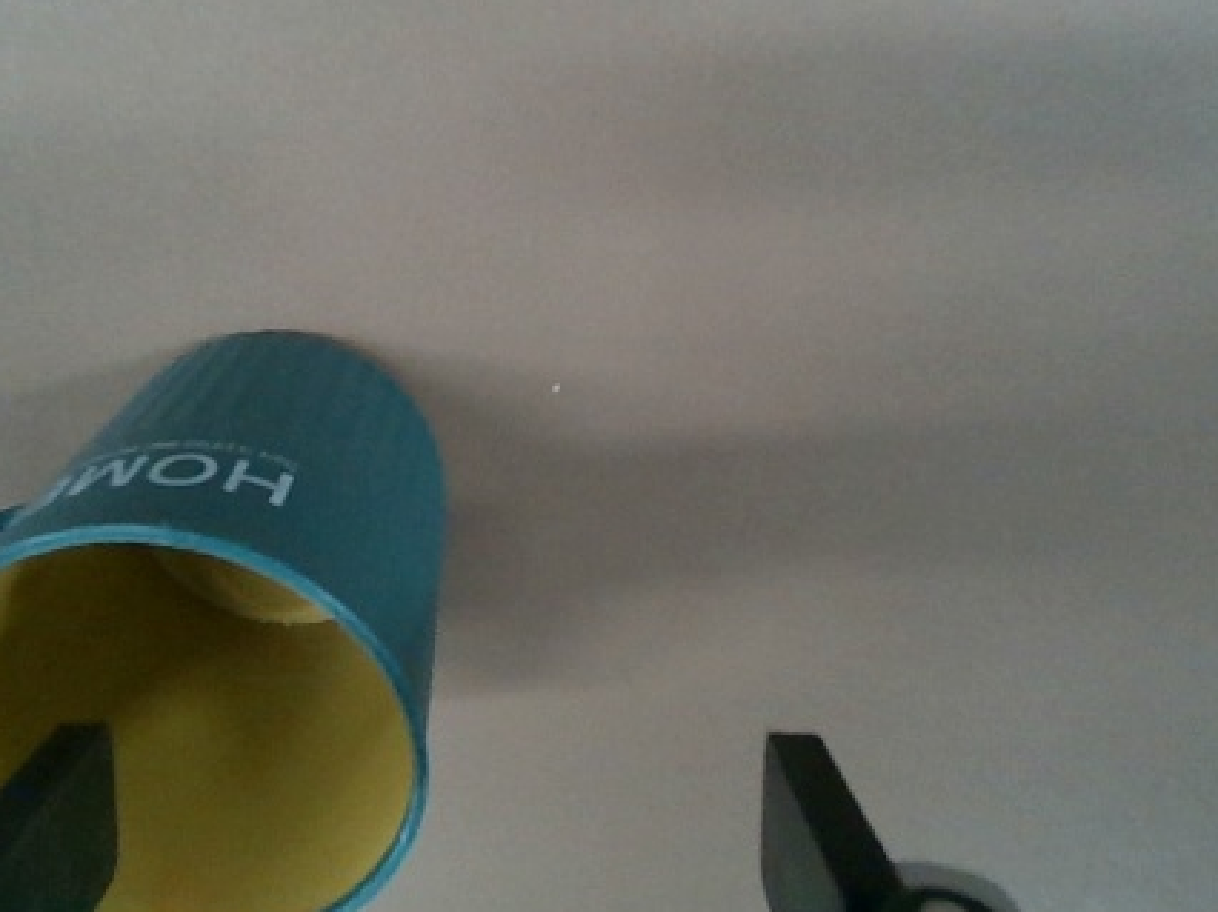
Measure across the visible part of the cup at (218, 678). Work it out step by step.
True span ≈ 8.2 cm
Edge pixels: (37, 500), (402, 858)
Apparent span = sqrt((402 - 37)^2 + (858 - 500)^2) = 511 px
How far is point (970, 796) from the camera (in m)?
0.287
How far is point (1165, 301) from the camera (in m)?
0.240
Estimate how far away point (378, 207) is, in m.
0.233
